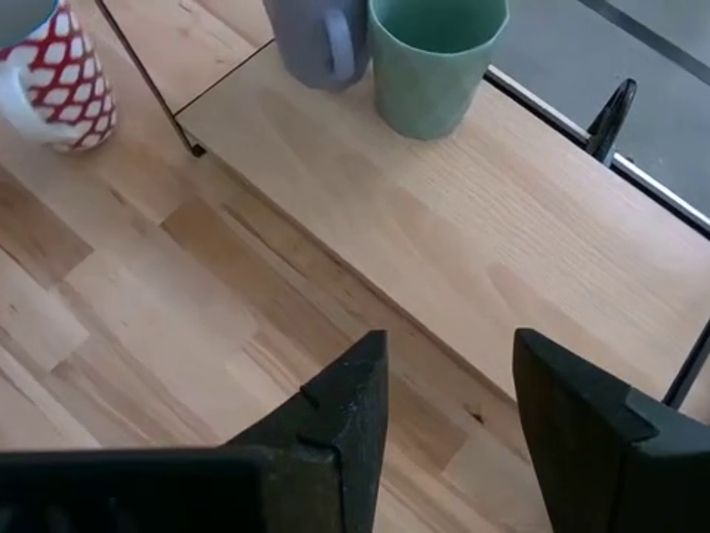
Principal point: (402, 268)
Q1. Give me the position of the handle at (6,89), taking the gripper's closed fingertip point as the reference, in inches along the camera axes (x right, y down, z forward).
A1. (-10.1, -5.0, 7.1)

